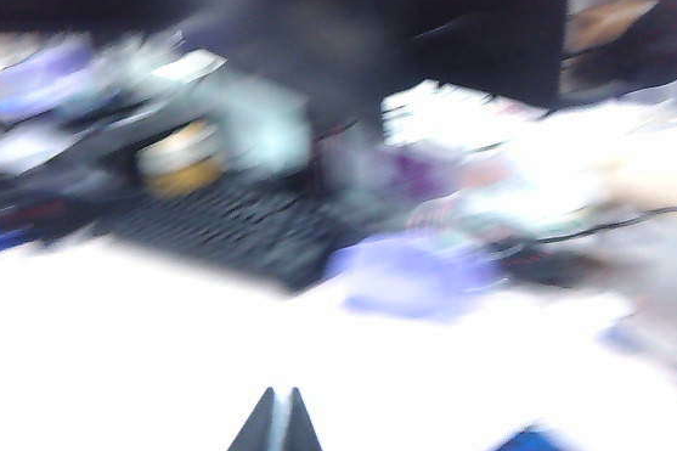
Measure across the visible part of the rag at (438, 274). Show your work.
Actual size ~ 22.5 cm
Edges: (329, 268), (501, 279)
Size in pixels = sqrt((501 - 329)**2 + (279 - 268)**2) = 172 px
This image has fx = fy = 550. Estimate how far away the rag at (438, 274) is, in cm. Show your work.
Distance from the camera = focal length * actual size / size in pixels = 550 * 22.5 / 172 = 71.9 cm
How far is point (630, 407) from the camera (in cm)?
53.8
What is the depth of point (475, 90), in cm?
74.3
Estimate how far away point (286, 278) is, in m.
0.705
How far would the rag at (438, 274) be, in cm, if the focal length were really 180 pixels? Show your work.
Distance from the camera = focal length * actual size / size in pixels = 180 * 22.5 / 172 = 23.5 cm
